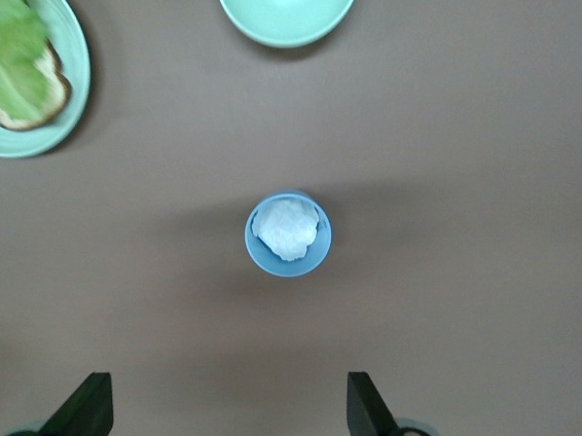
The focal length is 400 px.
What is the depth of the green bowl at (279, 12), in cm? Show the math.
Actual size ~ 11.0 cm
Edge pixels: (226, 13), (346, 13)
Size in the image = 346 - 226 = 120 px
Depth = focal length * actual size / size in the image = 400 * 11.0 / 120 = 36.7 cm
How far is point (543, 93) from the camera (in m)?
0.413
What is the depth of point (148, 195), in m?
0.463
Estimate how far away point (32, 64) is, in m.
0.413
